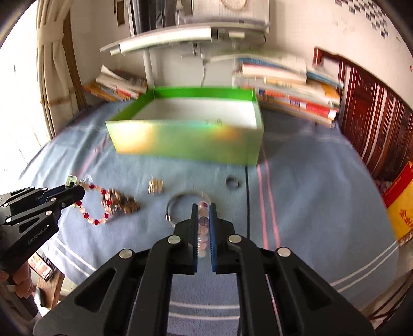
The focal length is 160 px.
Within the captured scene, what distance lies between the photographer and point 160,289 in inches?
1.70

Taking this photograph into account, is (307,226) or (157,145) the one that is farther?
(157,145)

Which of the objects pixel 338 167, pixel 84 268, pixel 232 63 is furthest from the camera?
pixel 232 63

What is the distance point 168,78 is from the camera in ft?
1.962

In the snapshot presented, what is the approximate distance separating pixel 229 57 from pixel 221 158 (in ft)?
0.820

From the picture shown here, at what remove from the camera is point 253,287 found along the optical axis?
0.043 meters

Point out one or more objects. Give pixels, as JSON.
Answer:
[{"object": "pink bead bracelet", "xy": [203, 227]}, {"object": "red-and-pink bead bracelet", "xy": [95, 206]}]

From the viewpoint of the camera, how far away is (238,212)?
7.63 inches

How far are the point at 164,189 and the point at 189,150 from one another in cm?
7.4

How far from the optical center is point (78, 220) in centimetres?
18.0

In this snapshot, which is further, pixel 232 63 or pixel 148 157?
pixel 232 63

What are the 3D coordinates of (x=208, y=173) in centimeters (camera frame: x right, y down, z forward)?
(0.7, 0.9, 24.5)

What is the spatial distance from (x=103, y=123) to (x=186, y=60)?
396mm

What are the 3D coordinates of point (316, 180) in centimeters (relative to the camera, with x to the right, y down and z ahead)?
(18.9, 2.1, 21.9)

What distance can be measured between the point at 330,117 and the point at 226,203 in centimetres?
39.7

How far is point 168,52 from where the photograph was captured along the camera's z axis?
0.511 metres

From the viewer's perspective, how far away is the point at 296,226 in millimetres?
169

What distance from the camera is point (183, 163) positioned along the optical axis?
26.3 centimetres
